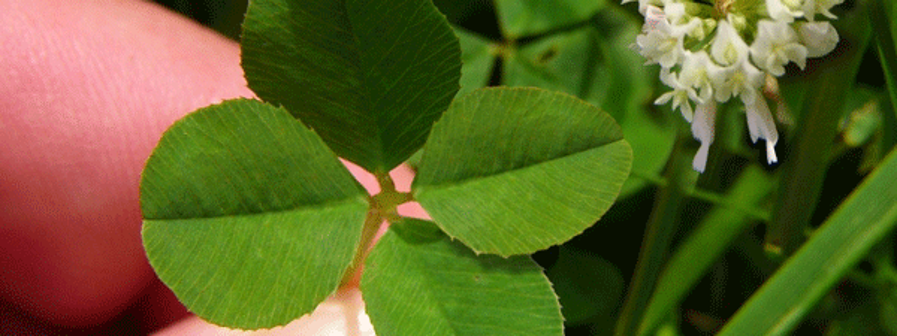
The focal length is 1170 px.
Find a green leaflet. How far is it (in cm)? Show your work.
Location: (248, 214)
Edges: (180, 121), (314, 306)
Span in the image = sqrt((314 - 180)^2 + (306 - 121)^2) = 228 px
Actual span: about 1.5 cm
Distance = focal length * actual span / span in the image = 1170 * 1.5 / 228 = 7.7 cm
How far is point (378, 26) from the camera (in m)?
0.08
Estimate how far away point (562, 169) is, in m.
0.08
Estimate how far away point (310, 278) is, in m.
0.08
